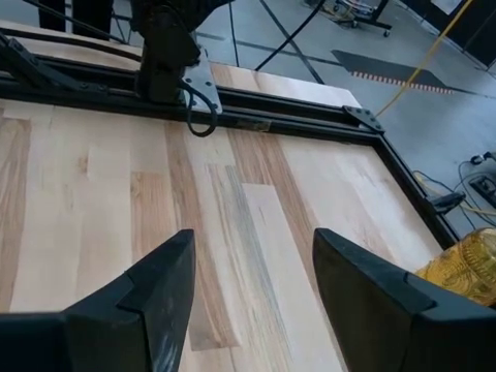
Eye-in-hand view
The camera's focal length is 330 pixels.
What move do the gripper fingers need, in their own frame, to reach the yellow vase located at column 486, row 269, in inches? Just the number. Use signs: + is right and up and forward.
(9.5, -5.1, 6.8)
